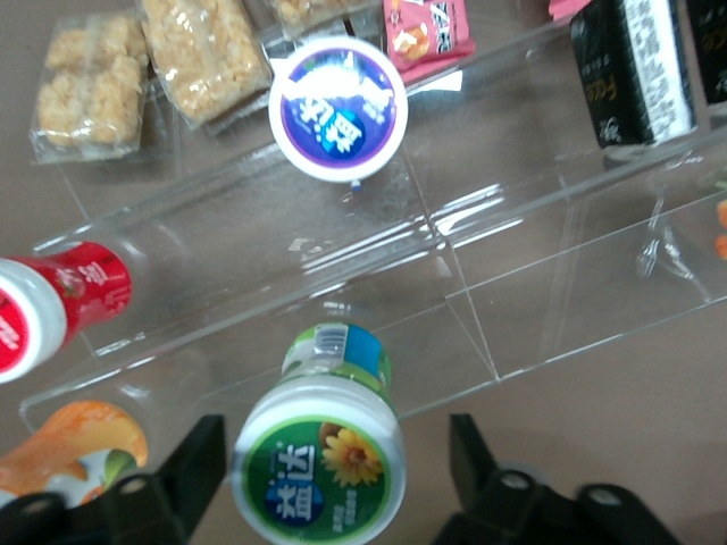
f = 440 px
the spot at (393, 464) camera range - 13.3 centimetres.
the spot at (341, 33) camera range - 29.8 centimetres.
the spot at (629, 312) camera range - 35.8 centimetres.
